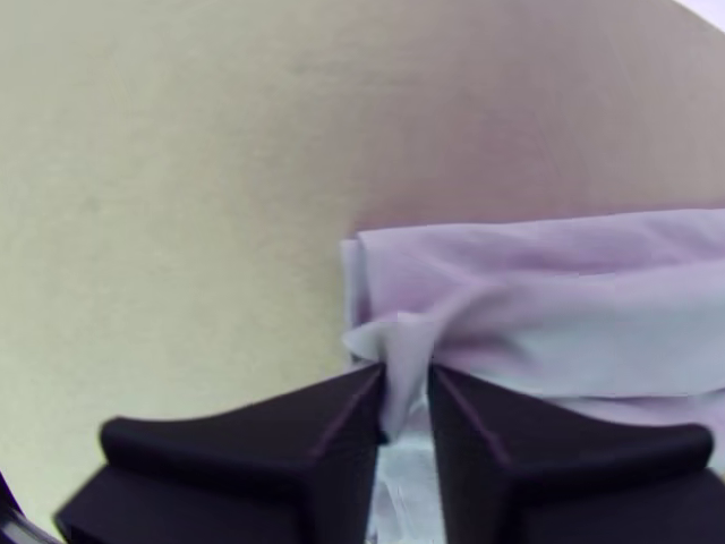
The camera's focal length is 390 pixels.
[request] For this photo, is point (619, 464) or point (579, 36) closer to the camera?
A. point (579, 36) B. point (619, 464)
[reply] B.
[request] how far away is point (621, 193) from the camera in this shot
A. 264 mm B. 168 mm
[reply] B.
[request] Tell me how far it is between point (621, 193) and point (279, 228).
A. 168 mm B. 332 mm C. 85 mm D. 655 mm
[reply] A.
[request] Can you tell me whether point (327, 404) or point (272, 253) is closer to the camera?
A. point (272, 253) B. point (327, 404)
[reply] B.
[request] In this picture, how far from the camera is point (717, 313)?
A. 94 mm B. 156 mm
[reply] B.
[request] Tell me how far it is between point (579, 36) and point (717, 313).
A. 787 mm B. 183 mm C. 380 mm
[reply] B.
[request] Estimate how far from the lens point (279, 228) is.
A. 293 mm B. 575 mm C. 1125 mm D. 150 mm
[reply] D.
